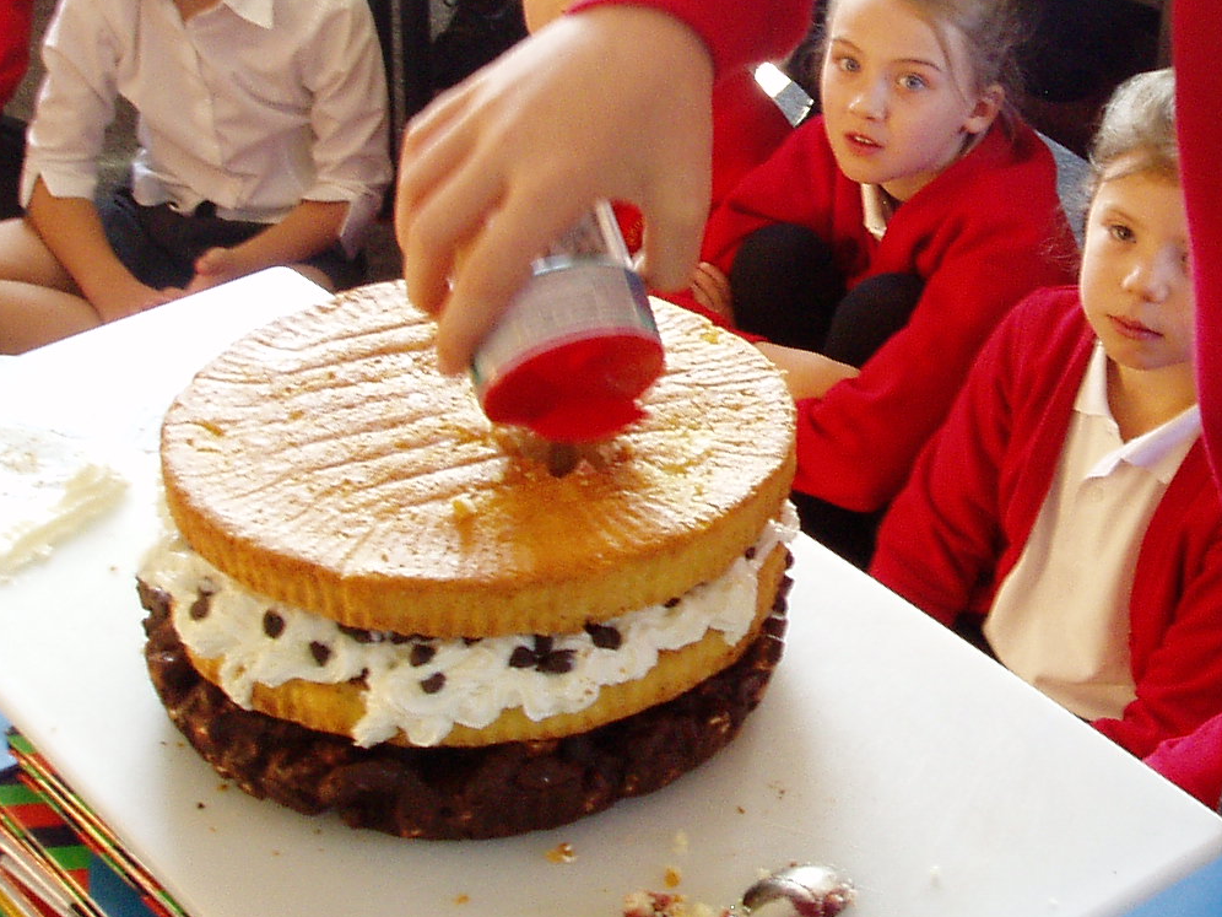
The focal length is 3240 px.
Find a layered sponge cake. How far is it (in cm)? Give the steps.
Location: (464, 576)
Endpoints: (142, 576), (780, 576)
Span in the image = 780 − 142 = 638 px
Real span ≈ 22.6 cm
Depth = focal length × real span ÷ span in the image = 3240 × 22.6 ÷ 638 = 114.8 cm
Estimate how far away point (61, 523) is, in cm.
126.7
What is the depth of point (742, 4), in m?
1.165
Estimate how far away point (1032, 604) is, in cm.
190.8
